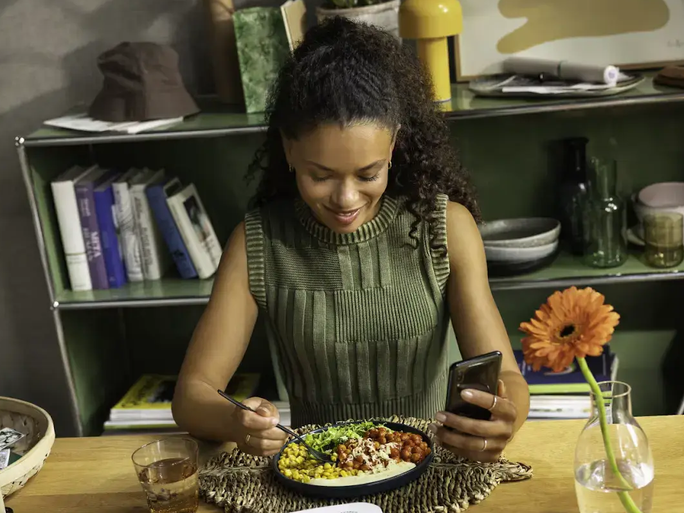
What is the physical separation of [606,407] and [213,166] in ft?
5.34

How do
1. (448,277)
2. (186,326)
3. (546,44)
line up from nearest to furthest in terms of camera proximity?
1. (448,277)
2. (546,44)
3. (186,326)

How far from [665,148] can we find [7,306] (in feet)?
6.07

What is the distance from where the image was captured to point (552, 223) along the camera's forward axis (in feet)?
7.43

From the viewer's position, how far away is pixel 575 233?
2.25 meters

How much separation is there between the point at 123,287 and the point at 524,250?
98 centimetres

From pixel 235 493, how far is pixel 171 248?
1146mm

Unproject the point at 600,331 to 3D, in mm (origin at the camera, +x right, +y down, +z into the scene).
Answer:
(265, 77, 952)

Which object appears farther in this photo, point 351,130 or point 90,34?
point 90,34

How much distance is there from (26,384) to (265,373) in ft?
2.33

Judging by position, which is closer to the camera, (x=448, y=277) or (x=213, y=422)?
(x=213, y=422)

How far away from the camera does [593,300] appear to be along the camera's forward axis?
96cm

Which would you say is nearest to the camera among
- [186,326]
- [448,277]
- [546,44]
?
[448,277]

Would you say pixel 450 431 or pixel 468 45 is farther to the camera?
pixel 468 45

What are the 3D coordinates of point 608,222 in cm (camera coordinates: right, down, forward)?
(62, -8, 215)

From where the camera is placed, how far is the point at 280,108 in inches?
60.4

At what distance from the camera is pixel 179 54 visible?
2.38 metres

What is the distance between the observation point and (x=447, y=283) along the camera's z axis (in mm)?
1702

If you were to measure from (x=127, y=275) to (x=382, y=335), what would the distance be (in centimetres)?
88

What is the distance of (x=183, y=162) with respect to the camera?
2.49 meters

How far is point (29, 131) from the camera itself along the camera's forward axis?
252 centimetres

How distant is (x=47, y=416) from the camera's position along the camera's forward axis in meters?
1.43

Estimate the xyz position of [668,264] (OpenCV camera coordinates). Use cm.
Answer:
(74, 2, 211)
